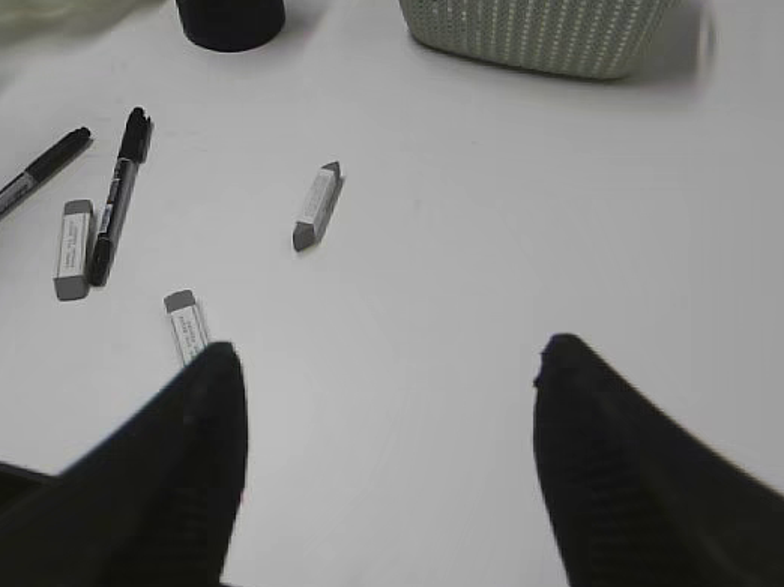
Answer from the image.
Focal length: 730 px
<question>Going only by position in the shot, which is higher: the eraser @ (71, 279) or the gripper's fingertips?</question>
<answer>the eraser @ (71, 279)</answer>
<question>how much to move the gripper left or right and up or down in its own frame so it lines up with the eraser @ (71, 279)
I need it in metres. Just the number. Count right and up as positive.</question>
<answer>(-0.165, -0.103)</answer>
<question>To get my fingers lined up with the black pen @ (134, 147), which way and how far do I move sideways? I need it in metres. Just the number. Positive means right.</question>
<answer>-0.153</answer>
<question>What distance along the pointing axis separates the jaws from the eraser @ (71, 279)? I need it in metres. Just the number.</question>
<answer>0.248</answer>
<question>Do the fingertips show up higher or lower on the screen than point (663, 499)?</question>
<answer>higher</answer>
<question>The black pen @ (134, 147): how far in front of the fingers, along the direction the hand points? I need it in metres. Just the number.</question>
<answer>0.338</answer>
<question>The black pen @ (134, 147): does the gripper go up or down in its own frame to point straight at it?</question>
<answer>down</answer>
